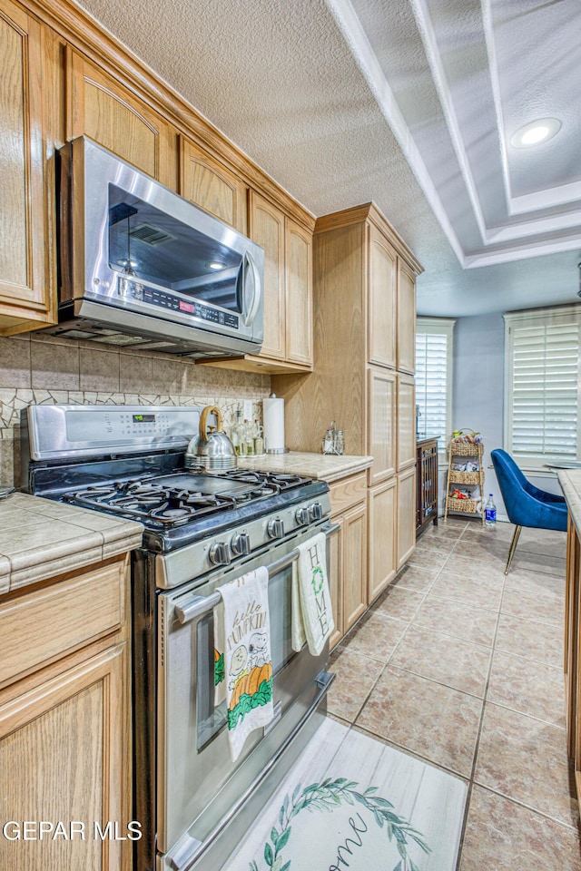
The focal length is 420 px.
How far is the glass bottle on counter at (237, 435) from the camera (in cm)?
226.2
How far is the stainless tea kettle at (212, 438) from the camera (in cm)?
178.1
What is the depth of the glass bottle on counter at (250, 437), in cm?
230.9
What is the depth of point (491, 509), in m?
4.52
